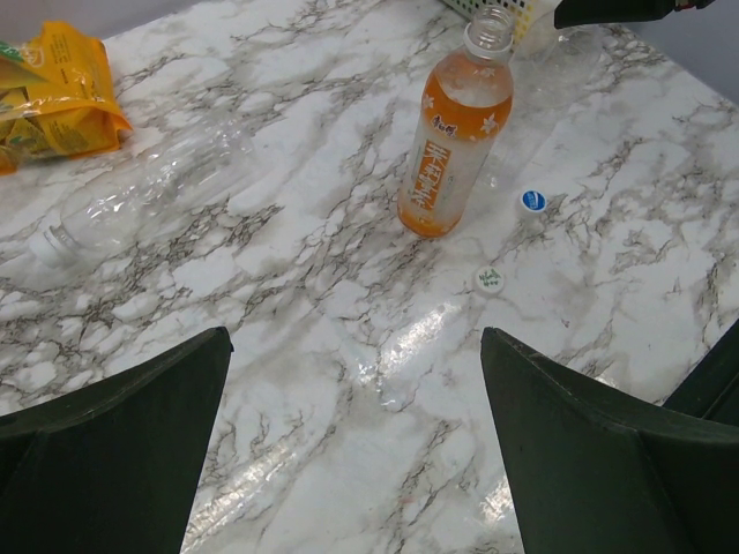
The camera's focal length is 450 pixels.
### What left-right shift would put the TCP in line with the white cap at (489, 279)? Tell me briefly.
11.9 centimetres to the right or so.

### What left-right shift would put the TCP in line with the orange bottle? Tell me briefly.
7.0 centimetres to the right or so.

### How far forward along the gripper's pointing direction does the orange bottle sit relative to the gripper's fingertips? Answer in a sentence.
The orange bottle is 20.5 centimetres ahead.

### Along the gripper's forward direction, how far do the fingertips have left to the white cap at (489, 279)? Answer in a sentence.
I'd say 20.0 centimetres.

